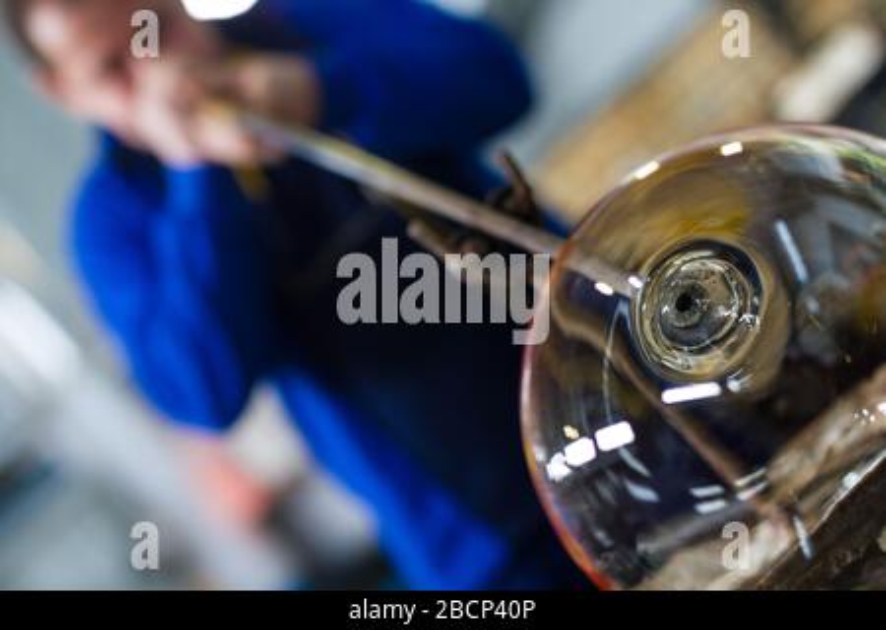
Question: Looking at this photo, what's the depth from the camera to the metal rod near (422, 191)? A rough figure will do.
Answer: Its depth is about 6 ft.

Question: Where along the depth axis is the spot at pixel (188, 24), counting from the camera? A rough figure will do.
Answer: Looks like 8 ft.

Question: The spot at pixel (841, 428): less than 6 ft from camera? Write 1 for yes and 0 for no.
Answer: 1

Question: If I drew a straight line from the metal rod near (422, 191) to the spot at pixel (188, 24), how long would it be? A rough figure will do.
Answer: They're about 3 ft apart.

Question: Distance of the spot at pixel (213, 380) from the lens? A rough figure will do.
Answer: Approximately 8 ft.

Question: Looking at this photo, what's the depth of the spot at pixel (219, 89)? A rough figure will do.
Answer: It's 8 ft away.

